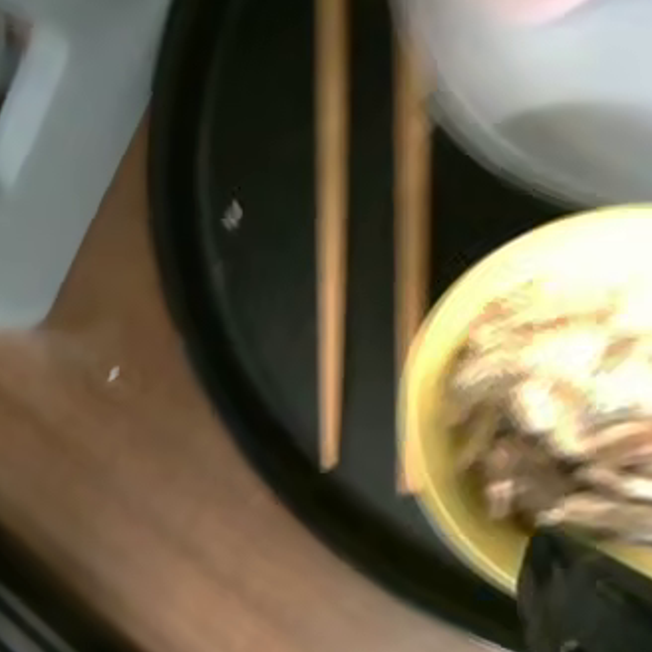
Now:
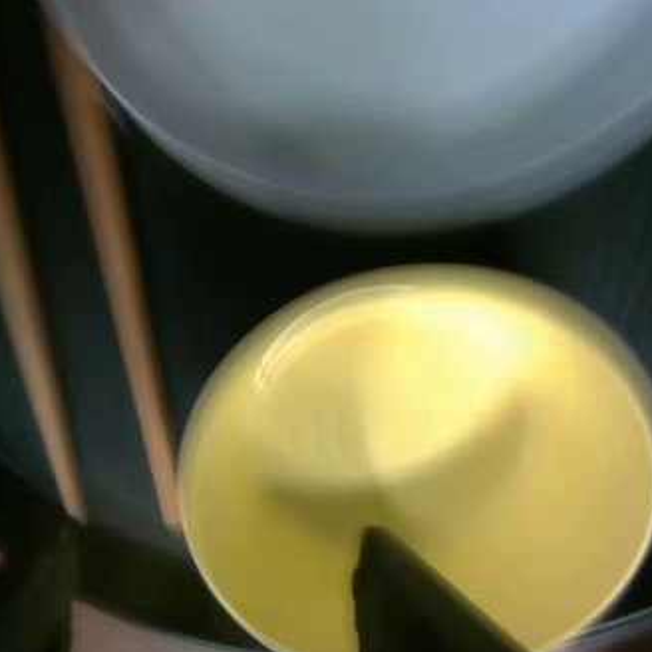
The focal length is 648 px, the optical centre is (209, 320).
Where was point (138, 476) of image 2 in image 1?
[386, 444]
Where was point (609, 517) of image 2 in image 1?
out of view
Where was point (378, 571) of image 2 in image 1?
on the gripper
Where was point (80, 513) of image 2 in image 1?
[325, 469]
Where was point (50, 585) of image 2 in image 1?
on the gripper
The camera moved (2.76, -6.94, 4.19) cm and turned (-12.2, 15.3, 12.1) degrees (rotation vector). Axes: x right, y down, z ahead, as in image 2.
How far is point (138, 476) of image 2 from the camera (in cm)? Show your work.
Same point in image 1: (386, 444)
Lens distortion: small
Corrected for the turn = (386, 444) rotated by (12.2, -15.3, -12.1) degrees = (215, 283)
Shift in y = 283 - 476 = -193 px
Pixels from centre = 283 - 320 = -37 px
Depth = (focal length * move down - pixels from centre * move ahead) / shift = (648 * (-6.94) - (-37) * 4.19) / (-193) = (-4497.12 - (-155.03)) / (-193) = -4342.09 / (-193) = 22.5 cm
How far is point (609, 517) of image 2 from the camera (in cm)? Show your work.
Same point in image 1: out of view, so can't triangulate
Estimated depth ≈ 17.0 cm
